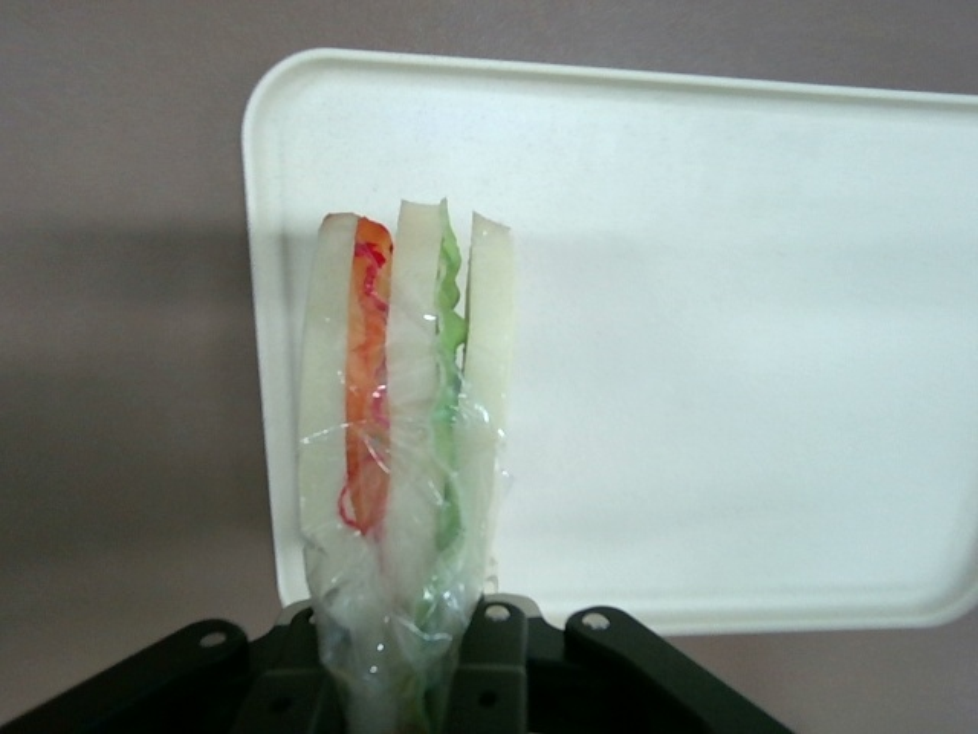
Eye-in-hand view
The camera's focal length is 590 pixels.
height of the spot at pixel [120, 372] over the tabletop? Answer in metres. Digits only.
0.000

